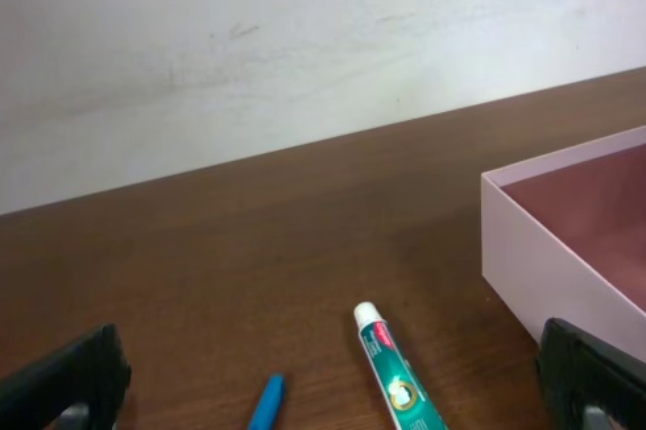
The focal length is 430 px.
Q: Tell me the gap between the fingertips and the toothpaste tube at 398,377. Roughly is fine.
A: approximately 7 inches
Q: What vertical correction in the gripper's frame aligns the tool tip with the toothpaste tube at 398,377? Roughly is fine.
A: down 5 inches
